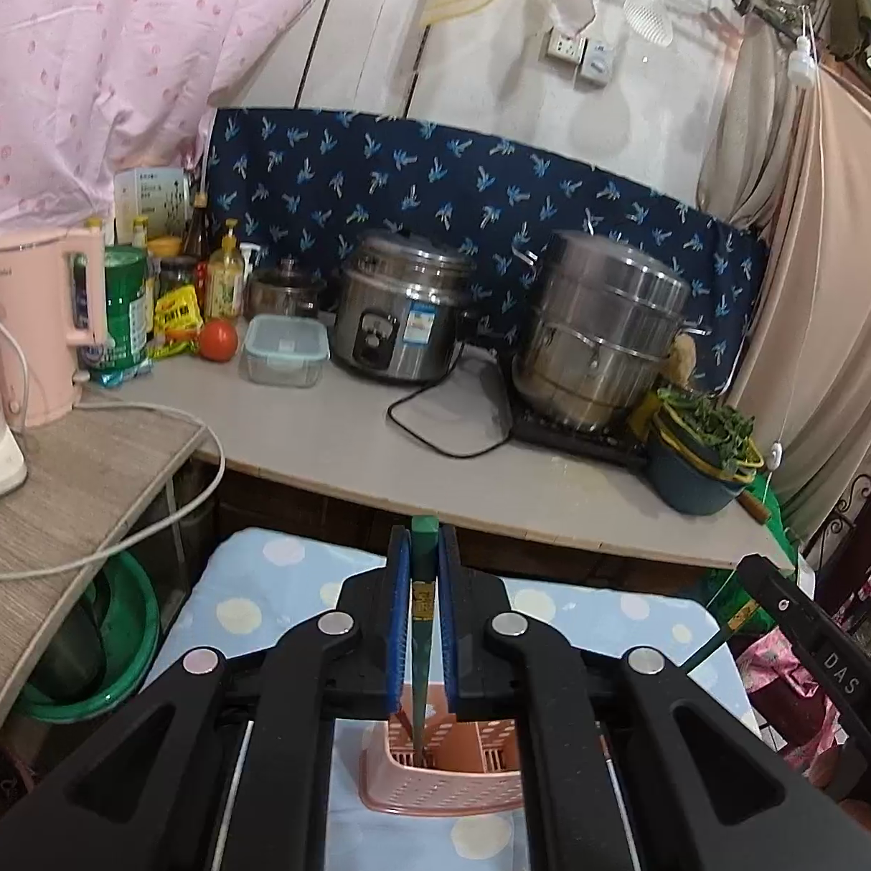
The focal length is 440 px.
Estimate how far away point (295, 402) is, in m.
0.70
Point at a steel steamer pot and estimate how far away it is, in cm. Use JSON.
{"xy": [601, 338], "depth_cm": 66.0}
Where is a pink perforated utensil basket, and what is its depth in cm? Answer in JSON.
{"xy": [443, 793], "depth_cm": 21.4}
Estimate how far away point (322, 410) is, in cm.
69.9
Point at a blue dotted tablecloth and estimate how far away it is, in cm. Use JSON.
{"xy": [257, 595], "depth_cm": 41.9}
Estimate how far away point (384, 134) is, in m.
0.84
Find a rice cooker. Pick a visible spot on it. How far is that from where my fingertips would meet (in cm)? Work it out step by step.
Where the fingertips would meet: pixel (422, 536), depth ≈ 13.1 cm
Rice cooker: pixel (404, 316), depth ≈ 74.7 cm
Ahead = object depth - fingertip depth = 74.7 - 13.1 = 61.6 cm
Right of the fingertips ≈ -3.3 cm
Down from the fingertips ≈ -21.8 cm
Total distance = sqrt(ahead^2 + right^2 + down^2) = sqrt(61.6^2 + (-3.3)^2 + (-21.8)^2) = 65.4 cm
